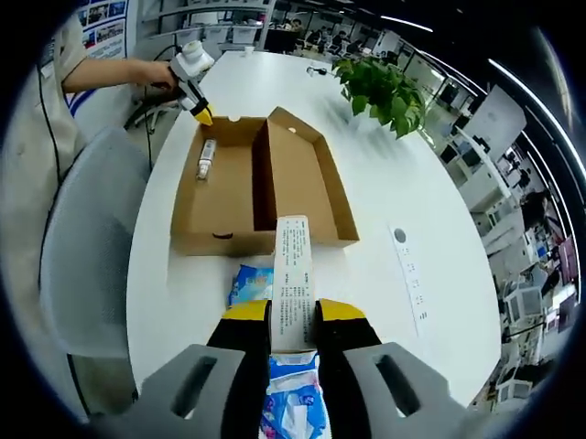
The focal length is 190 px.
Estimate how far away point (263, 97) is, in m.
0.639
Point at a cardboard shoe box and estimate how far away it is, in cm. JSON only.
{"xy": [273, 169], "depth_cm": 31.9}
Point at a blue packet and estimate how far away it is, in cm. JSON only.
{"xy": [253, 283], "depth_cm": 26.4}
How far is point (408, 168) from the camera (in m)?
0.611
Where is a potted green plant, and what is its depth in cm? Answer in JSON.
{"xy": [375, 84], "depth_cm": 45.1}
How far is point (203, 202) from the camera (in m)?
0.350
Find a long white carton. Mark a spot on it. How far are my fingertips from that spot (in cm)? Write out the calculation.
Where the fingertips would meet: at (310, 294), depth ≈ 12.8 cm
Long white carton: at (294, 299), depth ≈ 10.8 cm
Ahead = object depth − fingertip depth = 10.8 − 12.8 = -2.0 cm
Right of the fingertips ≈ -1.1 cm
Down from the fingertips ≈ -0.5 cm
Distance = √(ahead² + right² + down²) = √((-2.0)² + (-1.1)² + (-0.5)²) = 2.3 cm
